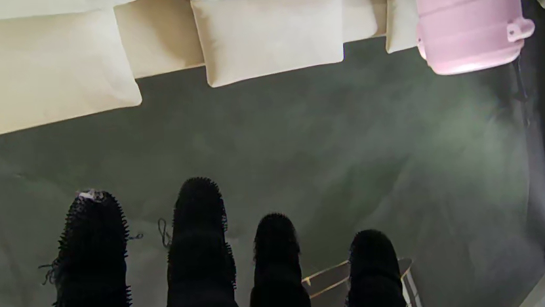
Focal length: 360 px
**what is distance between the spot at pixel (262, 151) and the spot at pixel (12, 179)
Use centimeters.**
40.2

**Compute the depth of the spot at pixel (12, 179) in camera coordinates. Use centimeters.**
49.1

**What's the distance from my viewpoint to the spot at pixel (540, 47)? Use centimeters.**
113.3

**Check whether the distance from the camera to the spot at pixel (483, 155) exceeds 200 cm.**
No.

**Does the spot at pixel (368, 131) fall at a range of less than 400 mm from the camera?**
No.

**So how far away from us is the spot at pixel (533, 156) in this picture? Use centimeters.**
113.4

